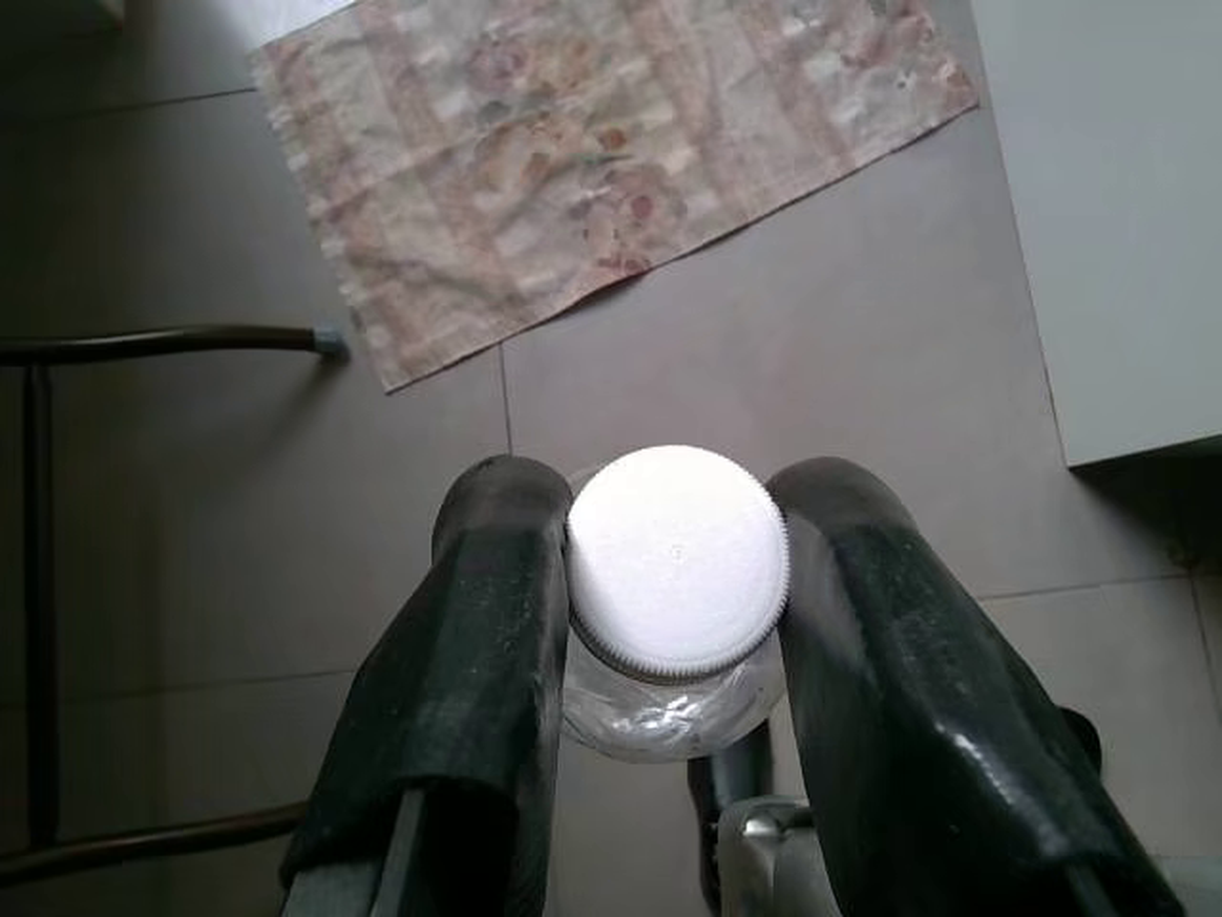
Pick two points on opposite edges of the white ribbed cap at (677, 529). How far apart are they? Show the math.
Real size ≈ 2.8 cm
Endpoints: (677, 446), (677, 677)
Size in pixels = 677 - 446 = 231 px
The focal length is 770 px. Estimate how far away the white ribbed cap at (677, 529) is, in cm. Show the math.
Distance = focal length * real size / size in pixels = 770 * 2.8 / 231 = 9.3 cm
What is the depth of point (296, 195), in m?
0.75
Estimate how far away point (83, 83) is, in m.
0.81
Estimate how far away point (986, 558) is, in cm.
67.5
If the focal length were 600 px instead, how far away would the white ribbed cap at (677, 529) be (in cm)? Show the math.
Distance = focal length * real size / size in pixels = 600 * 2.8 / 231 = 7.3 cm
